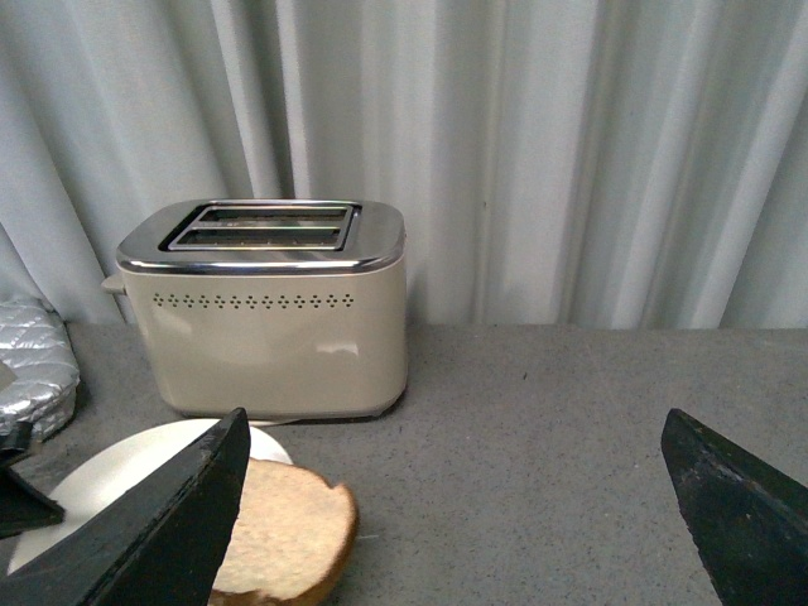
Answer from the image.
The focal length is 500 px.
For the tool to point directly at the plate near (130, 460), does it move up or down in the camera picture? Down, in the image.
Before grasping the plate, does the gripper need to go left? yes
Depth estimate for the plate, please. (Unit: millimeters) The plate sits about 444 mm away.
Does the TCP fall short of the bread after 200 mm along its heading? no
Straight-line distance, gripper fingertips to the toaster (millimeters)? Looks like 342 mm.
